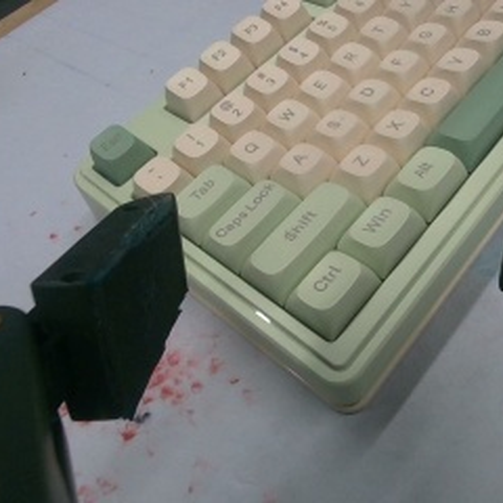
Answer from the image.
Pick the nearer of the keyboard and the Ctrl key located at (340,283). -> the Ctrl key
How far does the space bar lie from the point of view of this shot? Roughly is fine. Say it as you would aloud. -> six inches
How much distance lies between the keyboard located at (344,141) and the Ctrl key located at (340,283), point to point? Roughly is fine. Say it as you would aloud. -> two inches
